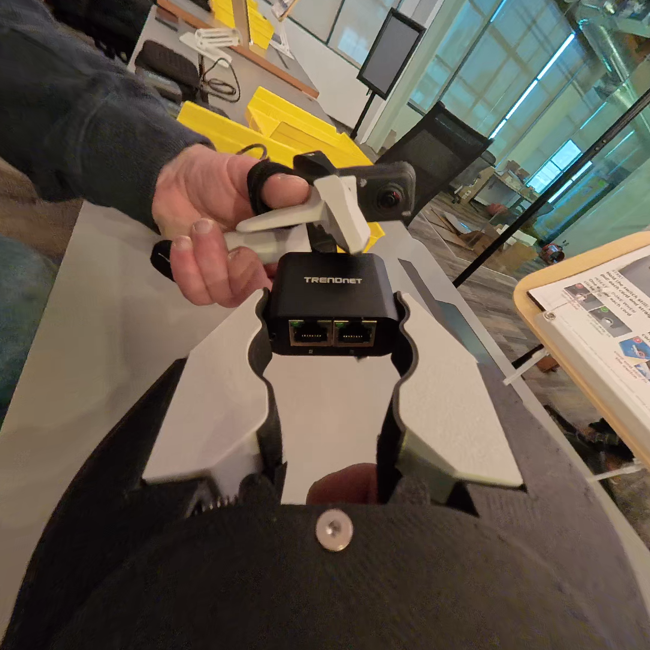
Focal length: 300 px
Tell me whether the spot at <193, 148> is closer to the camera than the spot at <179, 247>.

no

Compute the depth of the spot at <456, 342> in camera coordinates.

roughly 9.8 centimeters

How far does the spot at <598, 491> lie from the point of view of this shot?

roughly 48.6 centimeters

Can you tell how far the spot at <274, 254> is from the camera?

roughly 20.8 centimeters

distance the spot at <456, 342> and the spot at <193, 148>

roughly 23.2 centimeters

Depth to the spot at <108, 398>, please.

roughly 24.3 centimeters

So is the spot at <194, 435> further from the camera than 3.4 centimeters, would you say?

yes

